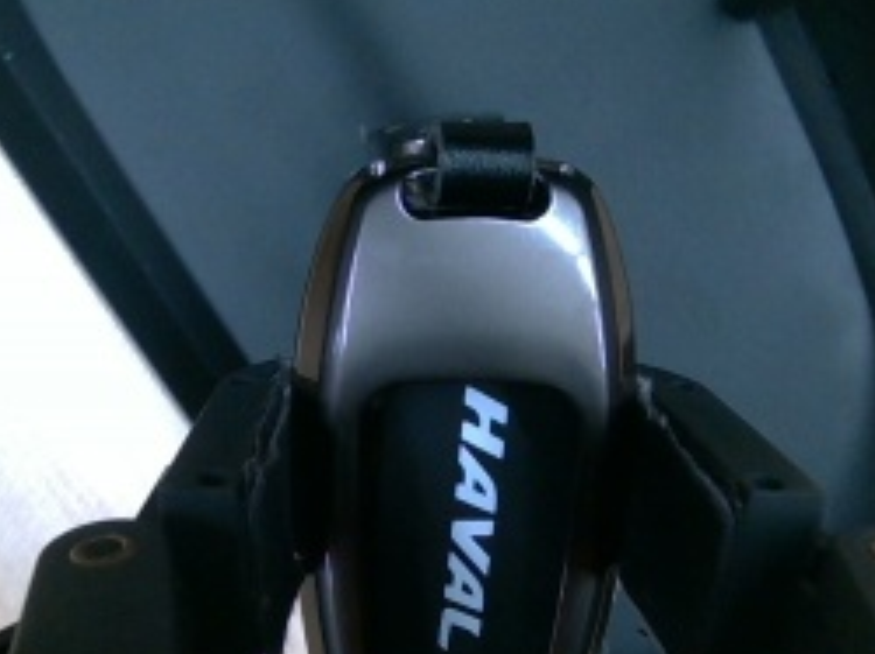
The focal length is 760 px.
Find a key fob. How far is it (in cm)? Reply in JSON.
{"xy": [467, 337], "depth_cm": 8.1}
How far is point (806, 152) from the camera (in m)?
0.172
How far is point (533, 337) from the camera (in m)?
0.080
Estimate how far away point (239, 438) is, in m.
0.078
